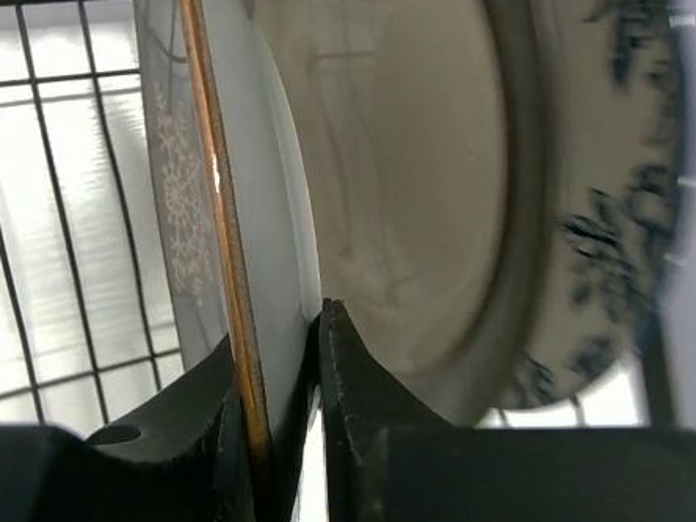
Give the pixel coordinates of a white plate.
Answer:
(607, 91)

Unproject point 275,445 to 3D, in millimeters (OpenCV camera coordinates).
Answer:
(-12, 30, 102)

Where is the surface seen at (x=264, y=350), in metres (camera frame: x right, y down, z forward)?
(-0.014, 0.015, 0.104)

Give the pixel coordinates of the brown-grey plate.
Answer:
[174, 170]

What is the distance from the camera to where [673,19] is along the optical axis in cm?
14.1

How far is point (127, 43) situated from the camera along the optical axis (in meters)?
0.292

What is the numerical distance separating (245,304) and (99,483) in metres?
0.058

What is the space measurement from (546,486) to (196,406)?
62 mm

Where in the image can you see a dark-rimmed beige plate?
(378, 170)

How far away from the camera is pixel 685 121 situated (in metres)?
0.147

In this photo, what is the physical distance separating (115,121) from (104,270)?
72 mm

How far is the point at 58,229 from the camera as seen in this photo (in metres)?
0.280

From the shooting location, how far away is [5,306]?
27.1cm

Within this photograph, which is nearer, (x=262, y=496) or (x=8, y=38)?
(x=262, y=496)

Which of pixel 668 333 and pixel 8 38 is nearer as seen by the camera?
pixel 8 38

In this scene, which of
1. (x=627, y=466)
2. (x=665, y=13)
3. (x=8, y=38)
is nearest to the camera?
(x=627, y=466)

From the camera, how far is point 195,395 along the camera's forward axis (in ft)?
0.292

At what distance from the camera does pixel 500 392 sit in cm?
21.8

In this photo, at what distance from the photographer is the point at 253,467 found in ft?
0.314

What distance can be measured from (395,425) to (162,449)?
0.029 m
